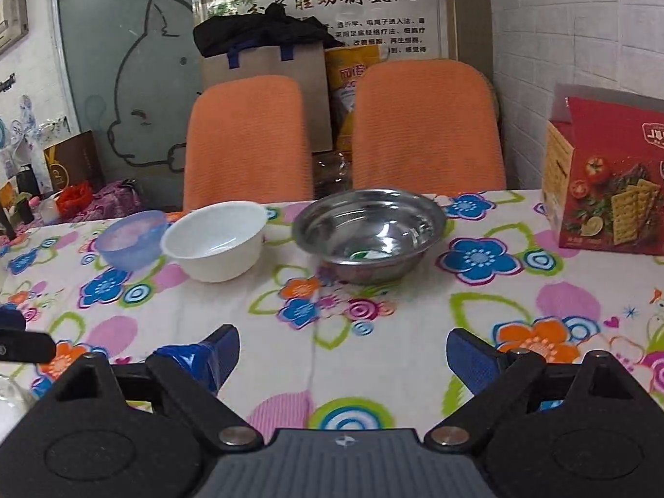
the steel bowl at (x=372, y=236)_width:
13 cm
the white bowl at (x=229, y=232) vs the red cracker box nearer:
The red cracker box
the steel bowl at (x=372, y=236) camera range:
37 cm
